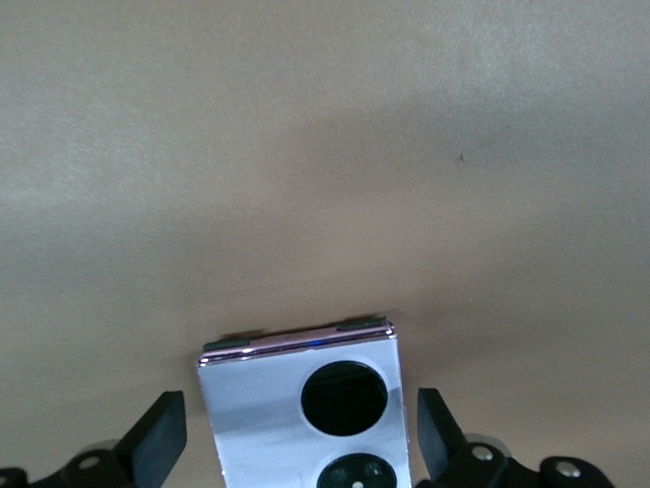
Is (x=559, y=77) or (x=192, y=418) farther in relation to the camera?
(x=192, y=418)

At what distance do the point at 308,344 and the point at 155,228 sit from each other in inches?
2.74

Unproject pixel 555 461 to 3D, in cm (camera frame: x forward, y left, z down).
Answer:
(9.9, -5.8, 5.4)

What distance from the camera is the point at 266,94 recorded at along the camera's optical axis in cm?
13.2

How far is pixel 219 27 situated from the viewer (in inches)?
4.98

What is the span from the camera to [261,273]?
14.7cm

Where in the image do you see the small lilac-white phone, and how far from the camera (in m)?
(274,407), 0.148 m

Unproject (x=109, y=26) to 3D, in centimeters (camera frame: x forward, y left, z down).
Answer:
(12.5, 7.0, -7.1)

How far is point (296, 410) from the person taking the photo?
14.9 cm

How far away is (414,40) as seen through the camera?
0.131 m

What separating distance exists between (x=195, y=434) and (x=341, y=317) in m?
0.079

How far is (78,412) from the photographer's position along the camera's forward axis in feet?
0.512

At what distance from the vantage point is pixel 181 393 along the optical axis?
0.148 metres

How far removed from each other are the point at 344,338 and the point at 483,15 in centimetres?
12.1

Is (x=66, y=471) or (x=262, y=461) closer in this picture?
(x=66, y=471)

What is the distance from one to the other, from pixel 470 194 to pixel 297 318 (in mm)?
80

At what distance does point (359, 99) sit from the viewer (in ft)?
0.441

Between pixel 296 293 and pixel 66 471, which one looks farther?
pixel 296 293
